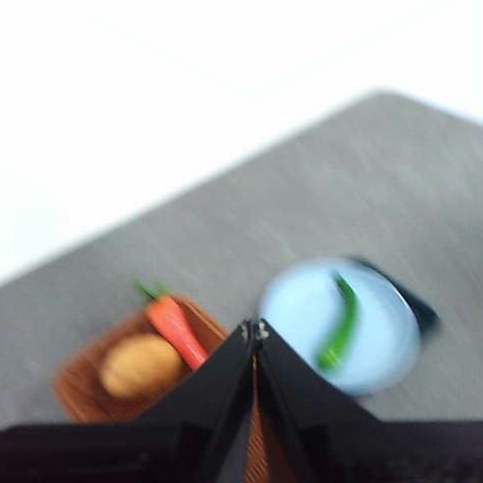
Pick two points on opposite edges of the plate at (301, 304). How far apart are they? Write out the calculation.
Actual size ≈ 23.3 cm
Opposite edges: (291, 265), (402, 376)
Size in the image = √((402 - 291)² + (376 - 265)²) = 157 px
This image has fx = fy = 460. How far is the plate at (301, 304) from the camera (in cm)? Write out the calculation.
Distance = focal length · actual size / size in the image = 460 · 23.3 / 157 = 68.3 cm
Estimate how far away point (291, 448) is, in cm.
7.8
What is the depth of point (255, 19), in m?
0.822
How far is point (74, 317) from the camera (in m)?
0.687
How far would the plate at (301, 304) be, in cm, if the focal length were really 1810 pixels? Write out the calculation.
Distance = focal length · actual size / size in the image = 1810 · 23.3 / 157 = 268.6 cm
